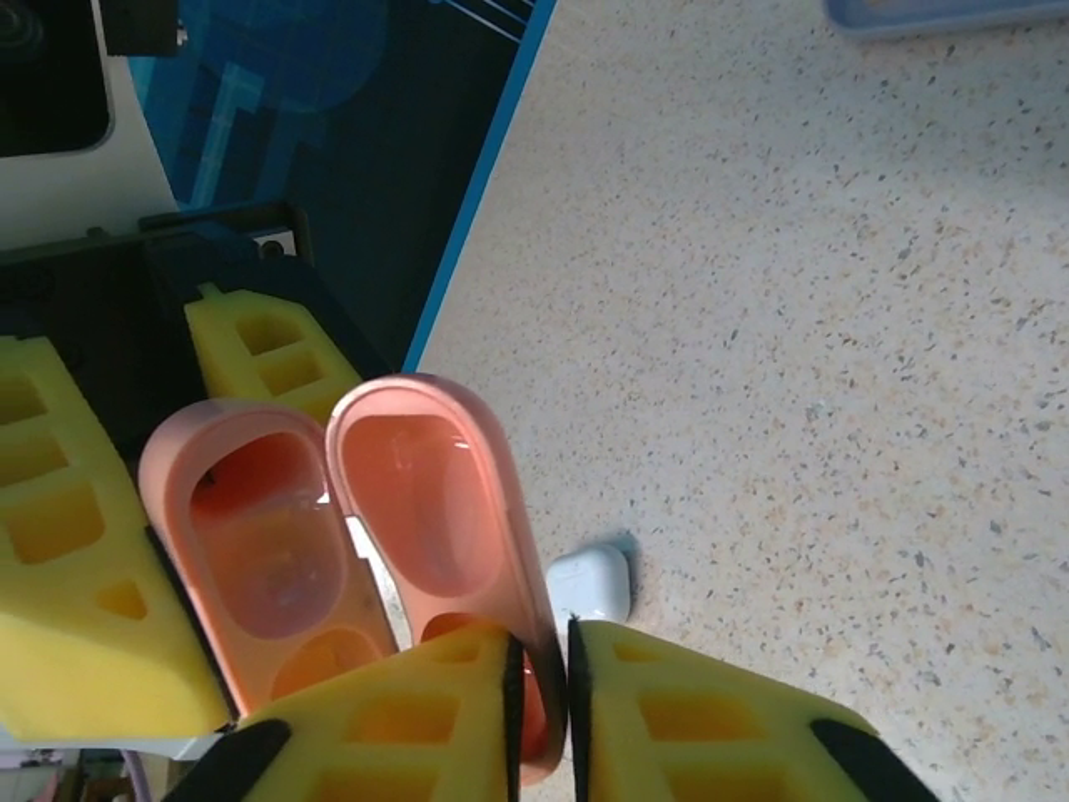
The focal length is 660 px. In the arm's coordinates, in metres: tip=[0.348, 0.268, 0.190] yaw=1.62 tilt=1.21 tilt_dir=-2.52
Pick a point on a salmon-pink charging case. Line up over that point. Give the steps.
Salmon-pink charging case: at (421, 466)
Spot straight below the gripper: (546, 650)
Offset right in the picture: about 0.007 m, ignoring height (the point only appears left of the landing spot because of the viewpoint)
Offset up in the picture: about 0.021 m
Picture right, in the arm's axes = (cos(yaw), sin(yaw)) = (cos(1.62), sin(1.62)) = (-0.049, 0.999)
Picture up, in the arm's axes = (-sin(yaw), cos(yaw)) = (-0.999, -0.049)
Move = offset right * picture right + offset up * picture up = 0.007 * (-0.049, 0.999) + 0.021 * (-0.999, -0.049) = (-0.021, 0.006) m
Target = tip + move = (0.348, 0.268) + (-0.021, 0.006) = (0.327, 0.274) m
Length of the move = sqrt((-0.021)^2 + 0.006^2) = 0.022 m
Lined up to begin with (within 0.02 m)? 0.022 >= 0.02, so no
